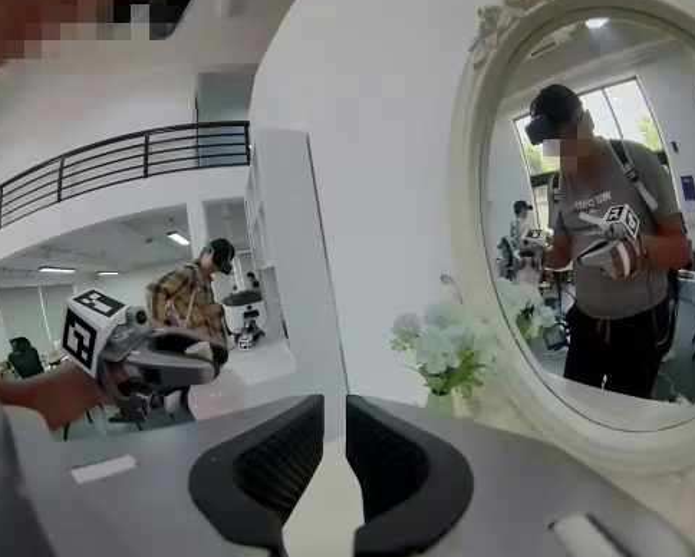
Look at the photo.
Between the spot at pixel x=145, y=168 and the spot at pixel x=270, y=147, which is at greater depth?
spot at pixel x=145, y=168
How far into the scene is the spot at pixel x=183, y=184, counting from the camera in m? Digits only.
2.05
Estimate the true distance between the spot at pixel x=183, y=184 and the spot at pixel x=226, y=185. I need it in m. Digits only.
0.52
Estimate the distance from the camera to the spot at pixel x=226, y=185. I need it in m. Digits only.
2.25
